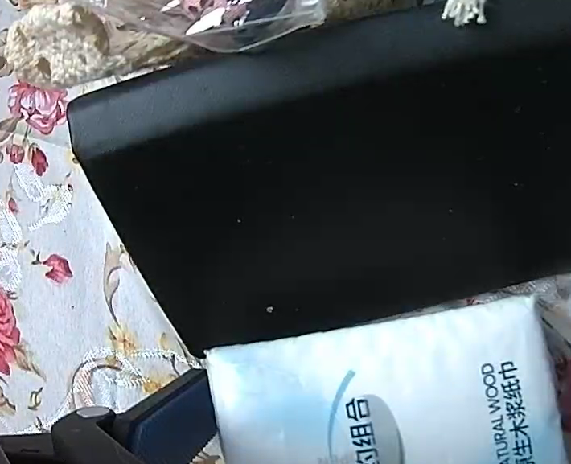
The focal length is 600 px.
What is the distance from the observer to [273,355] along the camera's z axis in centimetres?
12.7

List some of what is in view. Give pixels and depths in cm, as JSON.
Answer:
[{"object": "black foam block", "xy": [448, 147], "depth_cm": 11.0}, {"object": "white tissue pack", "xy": [392, 421], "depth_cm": 11.8}]

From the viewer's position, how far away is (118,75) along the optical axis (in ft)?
0.353

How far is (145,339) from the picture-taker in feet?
0.530

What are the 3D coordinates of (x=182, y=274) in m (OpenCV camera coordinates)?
(-0.022, 0.009, 0.126)

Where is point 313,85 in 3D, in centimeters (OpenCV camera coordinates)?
(0.4, -2.5, 10.2)

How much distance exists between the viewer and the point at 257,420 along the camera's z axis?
12.4 cm

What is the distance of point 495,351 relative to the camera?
0.384ft

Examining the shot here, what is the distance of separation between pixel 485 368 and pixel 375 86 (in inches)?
2.42

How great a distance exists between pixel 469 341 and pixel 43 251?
0.126 metres

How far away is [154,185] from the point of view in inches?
4.38

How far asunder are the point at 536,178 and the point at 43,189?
14.2cm

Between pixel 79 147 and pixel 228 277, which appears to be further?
pixel 228 277

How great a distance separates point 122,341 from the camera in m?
0.163

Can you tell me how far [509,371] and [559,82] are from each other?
0.195ft

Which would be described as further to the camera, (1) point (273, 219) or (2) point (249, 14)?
(1) point (273, 219)

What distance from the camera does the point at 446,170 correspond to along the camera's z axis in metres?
0.113

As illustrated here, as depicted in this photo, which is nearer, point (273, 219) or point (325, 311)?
point (273, 219)
